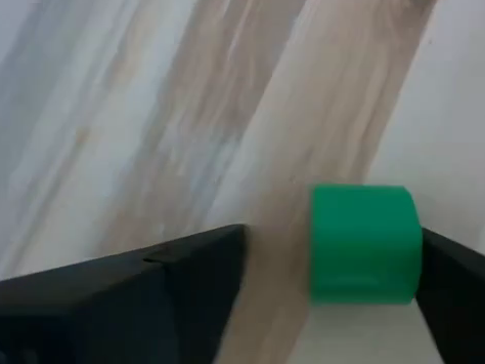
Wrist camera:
Operator: distance from fingertips to the small green block? A rough figure will do.
Robot: about 22 millimetres
